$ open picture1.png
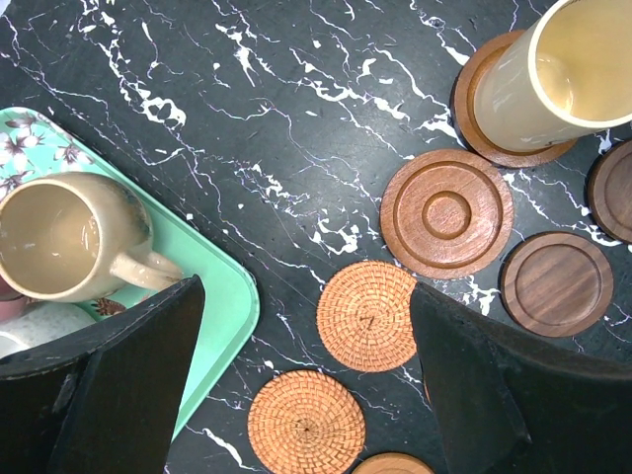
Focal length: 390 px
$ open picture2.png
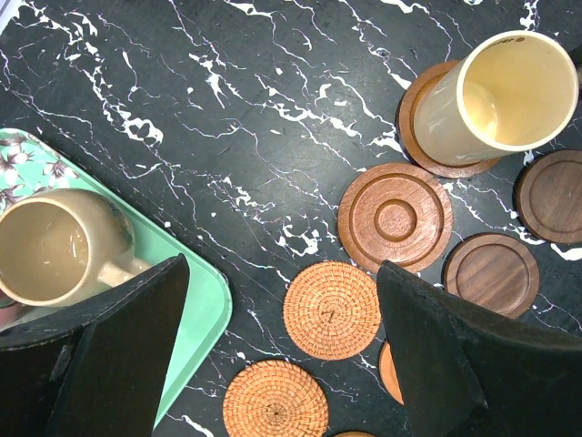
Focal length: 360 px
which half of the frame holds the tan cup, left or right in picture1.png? left
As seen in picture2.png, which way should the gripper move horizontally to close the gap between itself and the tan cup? right
